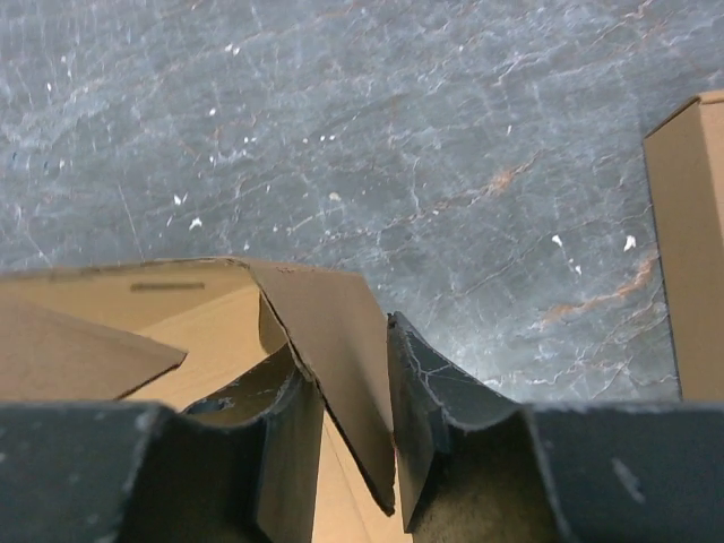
Please report the distance between the lens and the spot at (511, 346).
304 mm
Please tell me the depth of the spot at (213, 382) as seen from the camera.
327 mm
So how far away from us is the spot at (209, 179) in this picture?
344 mm
I'd like to know how much farther the spot at (621, 192) is than the spot at (503, 454) from where the camera is.
262 mm
What's the distance to the spot at (476, 265) from the camera position?
312 mm
The spot at (109, 188) — depth?
356 mm
